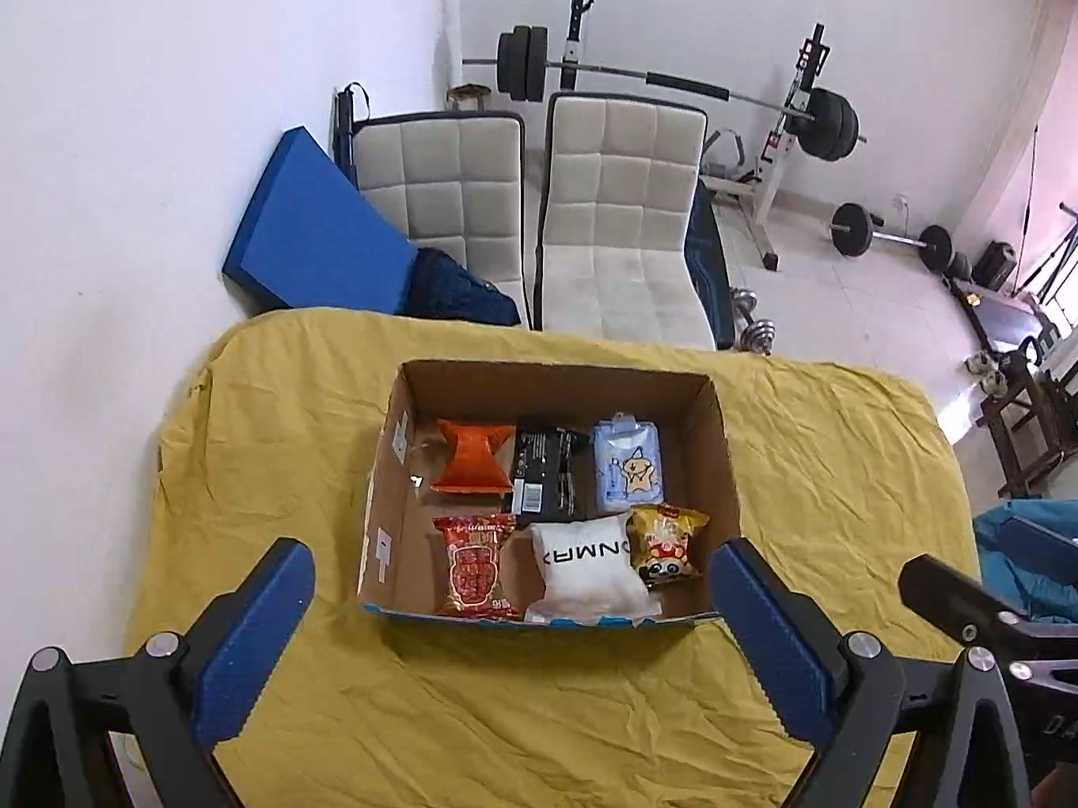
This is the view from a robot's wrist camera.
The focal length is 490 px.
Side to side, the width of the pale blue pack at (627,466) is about 3 inches.
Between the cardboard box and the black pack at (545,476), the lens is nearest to the cardboard box.
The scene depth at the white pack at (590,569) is 17 inches.
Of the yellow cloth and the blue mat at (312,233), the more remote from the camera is the blue mat.
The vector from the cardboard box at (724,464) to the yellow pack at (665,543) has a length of 4 inches.
